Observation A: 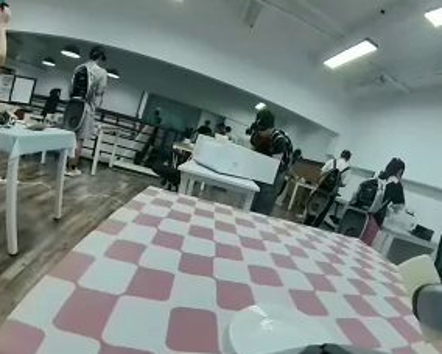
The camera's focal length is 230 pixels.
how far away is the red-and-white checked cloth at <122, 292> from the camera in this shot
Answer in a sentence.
The range from the camera to the red-and-white checked cloth at <122, 292> is 1.1 ft.

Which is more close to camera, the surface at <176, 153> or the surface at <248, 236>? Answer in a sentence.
In the depth comparison of the surface at <176, 153> and the surface at <248, 236>, the closer one is the surface at <248, 236>.

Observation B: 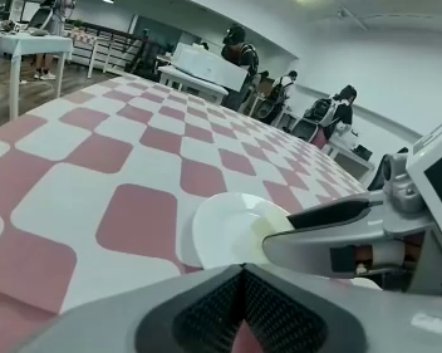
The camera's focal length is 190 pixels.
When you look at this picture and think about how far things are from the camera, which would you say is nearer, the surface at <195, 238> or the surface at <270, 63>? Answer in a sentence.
Of the surface at <195, 238> and the surface at <270, 63>, the shallower in depth is the surface at <195, 238>.

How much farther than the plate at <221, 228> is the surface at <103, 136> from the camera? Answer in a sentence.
The extra depth of the surface at <103, 136> over the plate at <221, 228> is 0.2 ft.

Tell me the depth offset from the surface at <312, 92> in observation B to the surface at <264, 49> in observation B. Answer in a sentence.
The extra depth of the surface at <264, 49> in observation B over the surface at <312, 92> in observation B is 2.6 ft.

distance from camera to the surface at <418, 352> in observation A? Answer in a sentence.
The estimated depth of the surface at <418, 352> in observation A from the camera is 0.8 ft.

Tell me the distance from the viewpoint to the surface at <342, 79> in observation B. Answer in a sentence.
In camera coordinates, the surface at <342, 79> in observation B has a depth of 9.5 ft.

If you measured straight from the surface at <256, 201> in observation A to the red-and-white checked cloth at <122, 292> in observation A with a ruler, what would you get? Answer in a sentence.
Taking depth into account, the surface at <256, 201> in observation A and the red-and-white checked cloth at <122, 292> in observation A are 6.7 ft apart.

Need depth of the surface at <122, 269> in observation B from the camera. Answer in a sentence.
The depth of the surface at <122, 269> in observation B is 0.4 ft.

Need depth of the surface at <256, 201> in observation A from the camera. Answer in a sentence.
The distance from the camera to the surface at <256, 201> in observation A is 7.6 ft.

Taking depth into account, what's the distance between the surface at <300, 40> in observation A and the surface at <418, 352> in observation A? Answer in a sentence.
distance from the surface at <300, 40> in observation A to the surface at <418, 352> in observation A is roughly 16.4 ft

